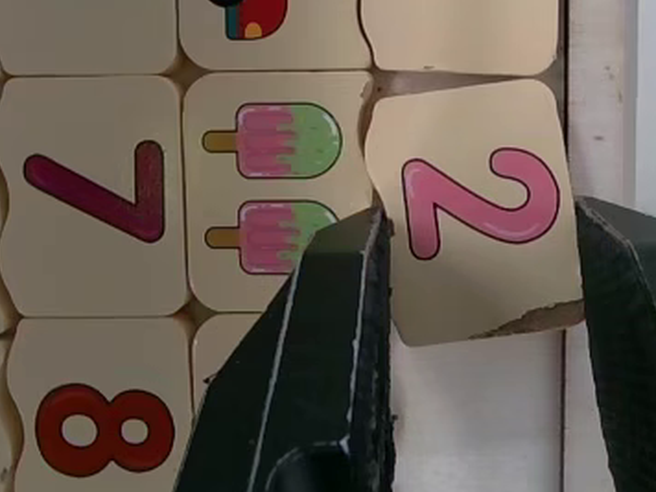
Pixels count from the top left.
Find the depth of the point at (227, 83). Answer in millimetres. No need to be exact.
104 millimetres
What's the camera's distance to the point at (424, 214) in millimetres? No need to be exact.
96 millimetres
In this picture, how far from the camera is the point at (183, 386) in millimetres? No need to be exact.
112 millimetres
